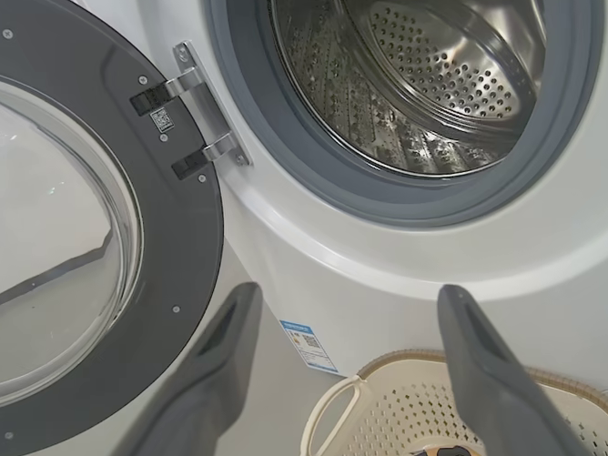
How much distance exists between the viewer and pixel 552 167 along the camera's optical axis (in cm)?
30.9

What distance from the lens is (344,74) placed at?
0.633 meters

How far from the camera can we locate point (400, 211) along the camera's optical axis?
16.57 inches

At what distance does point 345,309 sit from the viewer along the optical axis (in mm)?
547

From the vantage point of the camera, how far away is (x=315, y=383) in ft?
2.283

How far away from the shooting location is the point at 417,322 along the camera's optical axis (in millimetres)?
478

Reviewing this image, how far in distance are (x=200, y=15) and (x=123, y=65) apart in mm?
83

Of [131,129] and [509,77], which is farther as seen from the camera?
[509,77]

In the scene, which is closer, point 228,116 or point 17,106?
point 17,106

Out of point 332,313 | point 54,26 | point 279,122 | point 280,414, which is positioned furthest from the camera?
point 280,414

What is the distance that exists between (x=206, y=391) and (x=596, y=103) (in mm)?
292

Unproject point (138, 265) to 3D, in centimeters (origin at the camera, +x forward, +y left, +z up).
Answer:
(45.8, 16.6, -3.8)

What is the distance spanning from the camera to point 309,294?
57.3 cm

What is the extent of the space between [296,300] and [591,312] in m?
0.360

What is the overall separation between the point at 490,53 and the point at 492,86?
46mm

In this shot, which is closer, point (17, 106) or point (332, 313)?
point (17, 106)

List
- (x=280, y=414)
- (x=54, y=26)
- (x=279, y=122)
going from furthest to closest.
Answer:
(x=280, y=414)
(x=279, y=122)
(x=54, y=26)

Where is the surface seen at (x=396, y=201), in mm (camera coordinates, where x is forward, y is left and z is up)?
(431, -89, 25)

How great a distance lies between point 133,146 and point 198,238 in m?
0.119

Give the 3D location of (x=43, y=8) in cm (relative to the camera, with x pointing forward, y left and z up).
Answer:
(37.2, 21.4, 18.0)

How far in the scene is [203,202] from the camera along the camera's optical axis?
48.2 cm

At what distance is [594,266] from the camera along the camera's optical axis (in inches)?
12.31

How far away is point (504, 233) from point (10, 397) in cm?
48.7
